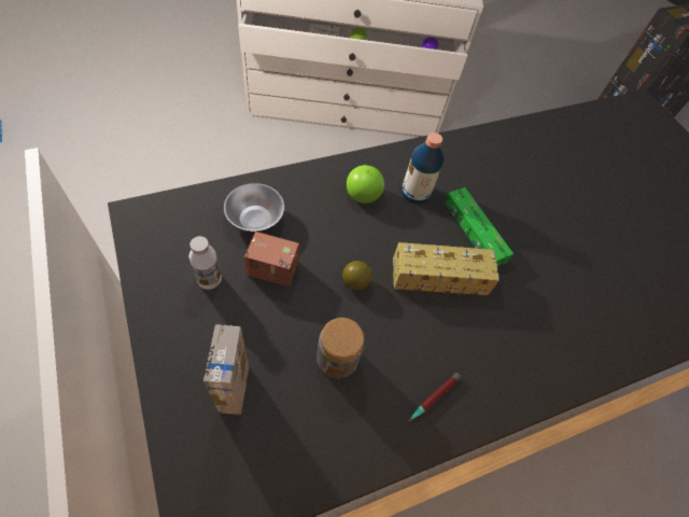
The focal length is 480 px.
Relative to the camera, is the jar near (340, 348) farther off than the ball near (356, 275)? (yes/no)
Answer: no
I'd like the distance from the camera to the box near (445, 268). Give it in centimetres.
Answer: about 92.4 centimeters
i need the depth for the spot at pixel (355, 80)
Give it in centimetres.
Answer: about 202.5 centimeters
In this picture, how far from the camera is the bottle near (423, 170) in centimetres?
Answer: about 99.1 centimeters
